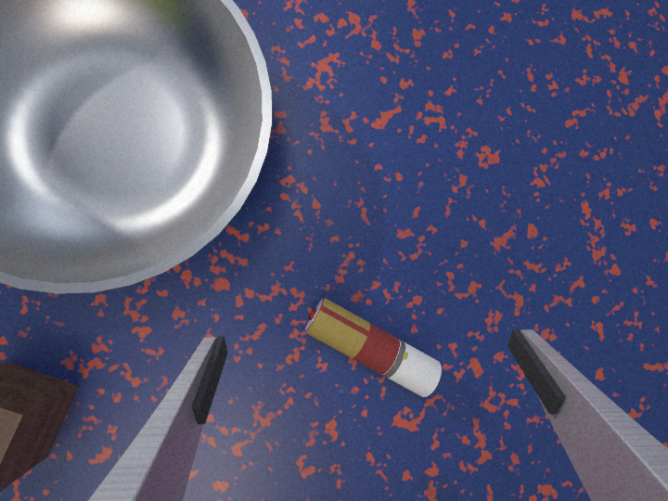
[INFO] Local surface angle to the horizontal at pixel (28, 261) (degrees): 55
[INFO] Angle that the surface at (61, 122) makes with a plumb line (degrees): 90
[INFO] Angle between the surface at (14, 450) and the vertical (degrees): 0
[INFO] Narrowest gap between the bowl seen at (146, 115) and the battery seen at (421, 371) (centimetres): 4.2
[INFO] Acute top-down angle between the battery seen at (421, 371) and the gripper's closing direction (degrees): 30
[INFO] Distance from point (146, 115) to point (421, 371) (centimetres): 13.7
